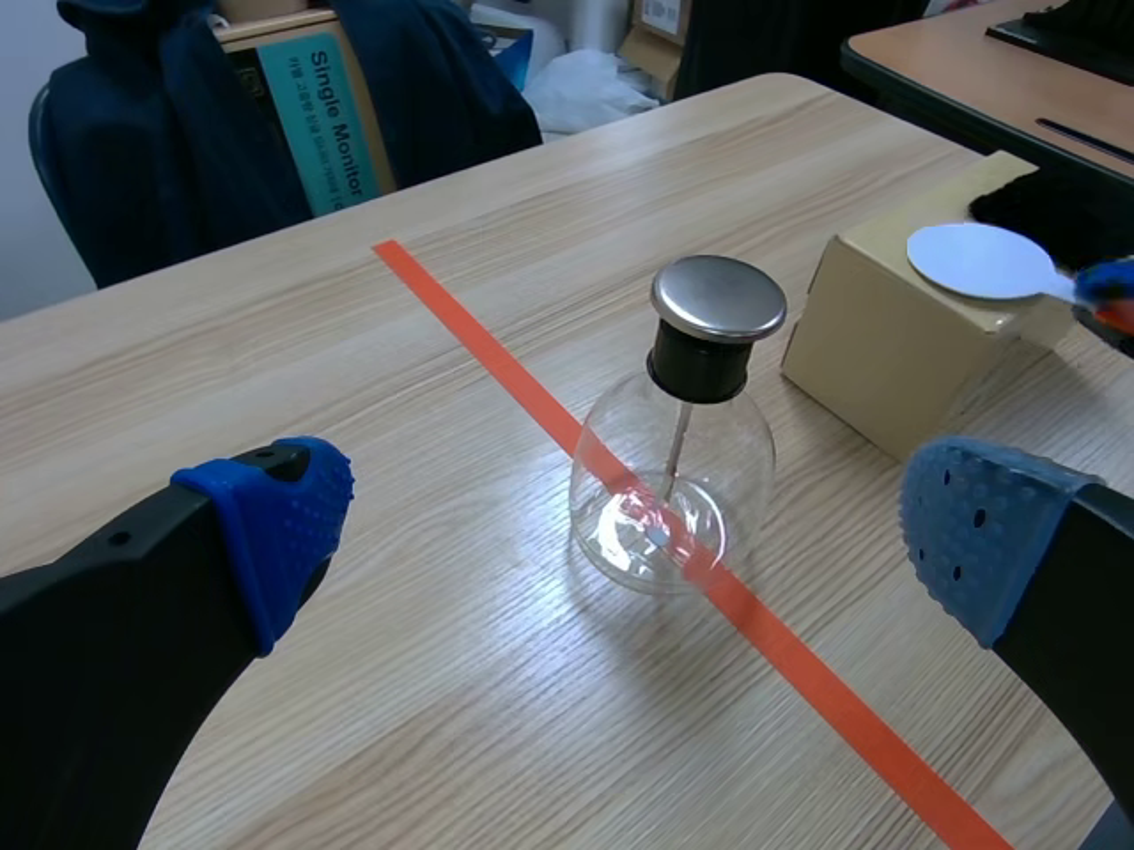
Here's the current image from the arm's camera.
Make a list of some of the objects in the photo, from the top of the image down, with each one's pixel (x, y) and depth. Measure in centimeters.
- monitor cardboard box: [654, 43], 204.4 cm
- beige cardboard box: [660, 59], 202.2 cm
- monitor cardboard box: [303, 73], 54.9 cm
- white plastic bag: [580, 91], 195.5 cm
- dark blue jacket: [155, 153], 52.8 cm
- black fuzzy object: [1081, 220], 36.8 cm
- white round paddle: [978, 261], 35.5 cm
- beige cardboard box: [893, 355], 37.2 cm
- clear glass bottle: [672, 482], 29.4 cm
- orange tape strip: [938, 804], 28.3 cm

